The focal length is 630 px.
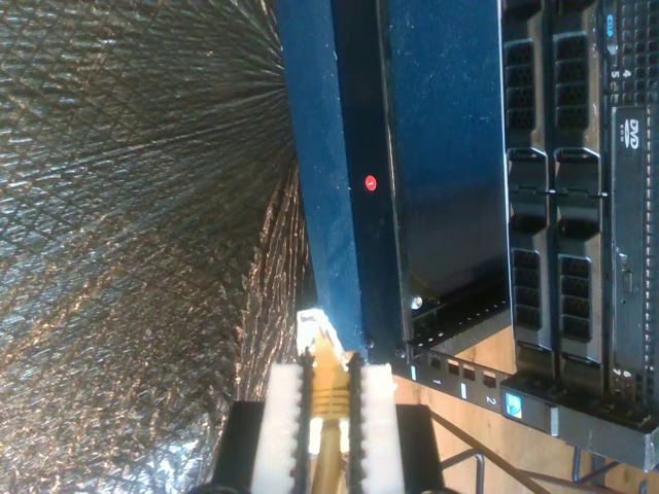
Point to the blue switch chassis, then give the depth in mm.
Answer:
(330, 154), 434 mm

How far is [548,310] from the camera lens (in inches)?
13.30

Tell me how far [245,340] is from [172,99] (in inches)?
5.29

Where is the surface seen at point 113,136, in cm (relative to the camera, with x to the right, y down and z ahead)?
(-10.4, -5.0, 29.4)

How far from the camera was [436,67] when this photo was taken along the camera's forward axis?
50.1 centimetres

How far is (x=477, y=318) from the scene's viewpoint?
1.673ft

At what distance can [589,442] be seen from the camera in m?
0.33

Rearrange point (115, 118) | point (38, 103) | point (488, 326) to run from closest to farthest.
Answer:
point (38, 103) → point (115, 118) → point (488, 326)

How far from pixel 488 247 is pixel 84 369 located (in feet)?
1.28

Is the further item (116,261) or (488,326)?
(488,326)

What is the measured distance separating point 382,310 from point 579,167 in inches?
7.58

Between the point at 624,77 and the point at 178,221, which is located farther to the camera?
the point at 178,221

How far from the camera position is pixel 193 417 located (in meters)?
0.33

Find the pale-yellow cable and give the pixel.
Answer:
(327, 413)

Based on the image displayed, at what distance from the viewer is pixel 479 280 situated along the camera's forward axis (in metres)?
0.58

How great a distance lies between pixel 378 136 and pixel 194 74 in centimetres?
14.3

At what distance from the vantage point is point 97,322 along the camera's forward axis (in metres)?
0.30

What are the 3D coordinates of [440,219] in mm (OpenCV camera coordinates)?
(87, -21, 529)

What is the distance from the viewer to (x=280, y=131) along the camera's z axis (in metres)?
0.36
